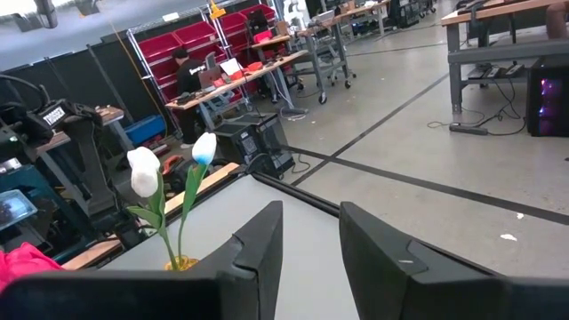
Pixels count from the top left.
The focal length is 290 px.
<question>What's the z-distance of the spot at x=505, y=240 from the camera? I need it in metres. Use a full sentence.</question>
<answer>Along the camera's viewing axis, the spot at x=505, y=240 is 1.352 m out.</answer>
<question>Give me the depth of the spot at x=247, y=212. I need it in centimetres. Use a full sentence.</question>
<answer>In camera coordinates, the spot at x=247, y=212 has a depth of 72.7 cm.</answer>
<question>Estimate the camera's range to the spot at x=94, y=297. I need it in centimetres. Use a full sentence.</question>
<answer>Looking through the camera, the spot at x=94, y=297 is about 3.5 cm away.</answer>
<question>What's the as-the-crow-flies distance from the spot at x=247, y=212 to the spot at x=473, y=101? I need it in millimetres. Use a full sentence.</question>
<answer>A string stretched from the spot at x=247, y=212 to the spot at x=473, y=101 would measure 2730 mm.</answer>
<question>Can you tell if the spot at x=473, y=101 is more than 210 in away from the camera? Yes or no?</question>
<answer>No</answer>
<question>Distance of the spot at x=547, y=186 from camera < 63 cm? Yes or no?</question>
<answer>No</answer>
